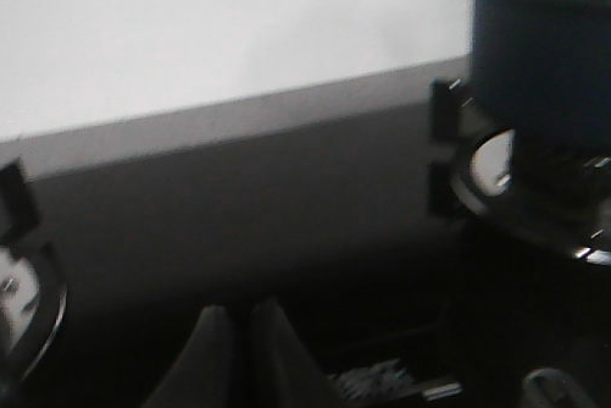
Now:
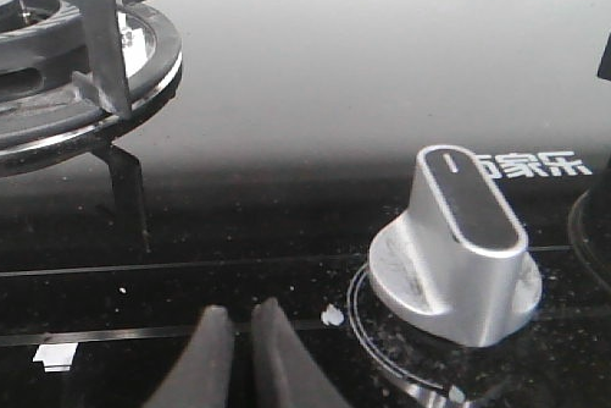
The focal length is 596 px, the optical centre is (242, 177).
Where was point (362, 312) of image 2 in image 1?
out of view
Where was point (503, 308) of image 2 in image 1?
out of view
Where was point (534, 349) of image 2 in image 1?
out of view
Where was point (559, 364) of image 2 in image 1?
out of view
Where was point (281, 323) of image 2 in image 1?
on the gripper
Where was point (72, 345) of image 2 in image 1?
out of view
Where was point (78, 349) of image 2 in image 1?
out of view
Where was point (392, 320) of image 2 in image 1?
out of view
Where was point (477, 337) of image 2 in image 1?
out of view
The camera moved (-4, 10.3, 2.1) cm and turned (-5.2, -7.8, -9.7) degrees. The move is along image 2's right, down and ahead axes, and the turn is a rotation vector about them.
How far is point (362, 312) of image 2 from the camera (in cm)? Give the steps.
In image 1: out of view, so can't triangulate
Depth by eye ≈ 17.7 cm
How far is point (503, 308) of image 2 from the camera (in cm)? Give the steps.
In image 1: out of view, so can't triangulate
Depth by eye ≈ 15.7 cm
